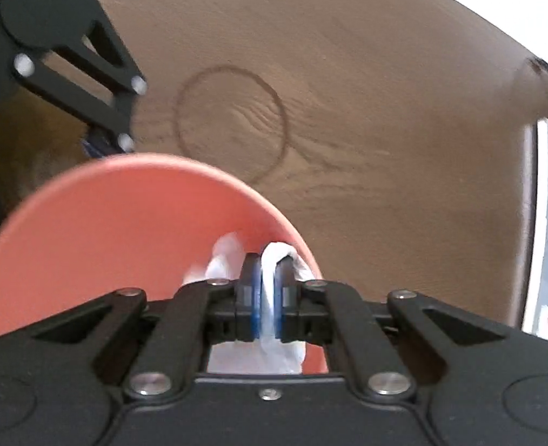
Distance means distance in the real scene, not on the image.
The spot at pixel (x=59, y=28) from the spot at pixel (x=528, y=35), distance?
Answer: 2733 mm
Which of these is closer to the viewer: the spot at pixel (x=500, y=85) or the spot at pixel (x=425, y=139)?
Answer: The spot at pixel (x=425, y=139)
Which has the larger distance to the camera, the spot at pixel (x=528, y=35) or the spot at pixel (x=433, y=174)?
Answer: The spot at pixel (x=528, y=35)
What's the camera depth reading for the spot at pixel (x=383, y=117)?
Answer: 298 mm
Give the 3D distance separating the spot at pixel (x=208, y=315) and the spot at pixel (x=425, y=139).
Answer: 280 mm
